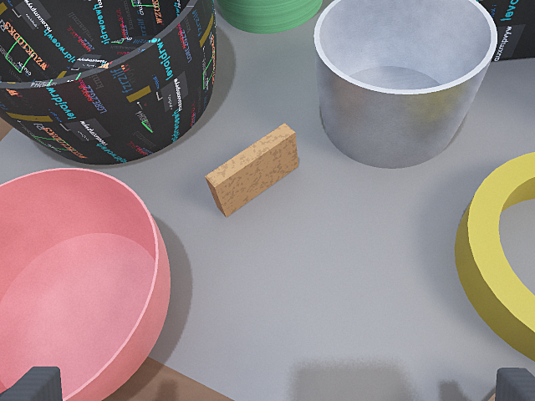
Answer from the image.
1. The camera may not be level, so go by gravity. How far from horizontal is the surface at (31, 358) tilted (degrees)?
0 deg
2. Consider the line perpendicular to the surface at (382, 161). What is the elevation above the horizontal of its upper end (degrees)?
8 deg
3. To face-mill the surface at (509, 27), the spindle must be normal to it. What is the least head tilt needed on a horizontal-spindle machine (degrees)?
0 deg
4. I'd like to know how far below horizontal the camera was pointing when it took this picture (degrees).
57 deg
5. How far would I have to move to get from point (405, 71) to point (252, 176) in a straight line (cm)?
12.5 cm
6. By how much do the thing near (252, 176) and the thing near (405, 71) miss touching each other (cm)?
2.2 cm
